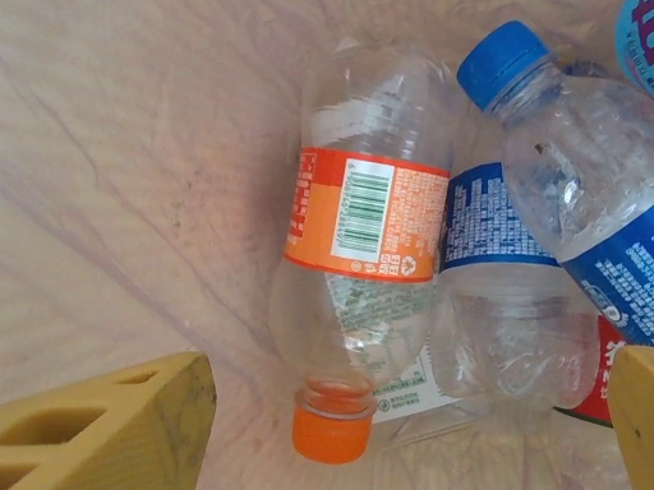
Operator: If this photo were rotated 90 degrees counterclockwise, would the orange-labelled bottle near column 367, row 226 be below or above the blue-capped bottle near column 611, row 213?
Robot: below
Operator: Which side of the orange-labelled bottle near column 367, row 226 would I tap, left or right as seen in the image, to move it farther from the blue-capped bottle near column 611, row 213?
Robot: right
